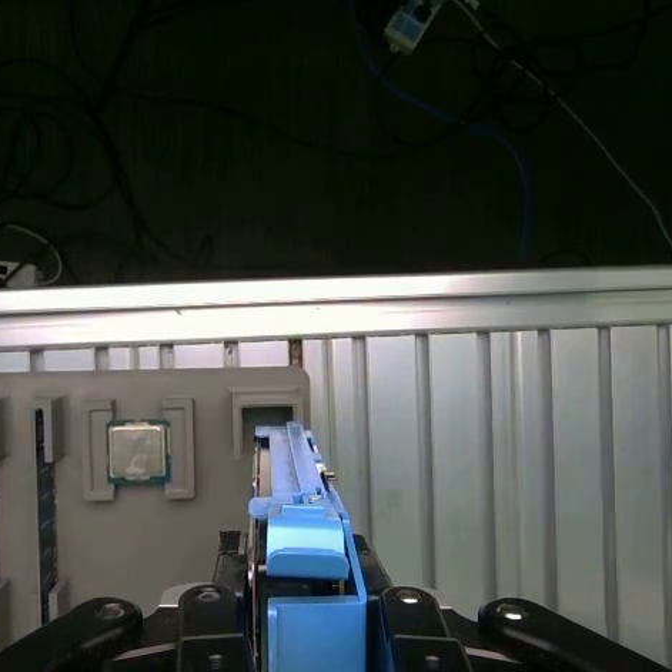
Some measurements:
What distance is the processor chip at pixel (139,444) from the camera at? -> About 327 millimetres.
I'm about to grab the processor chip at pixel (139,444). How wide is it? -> About 35 millimetres.
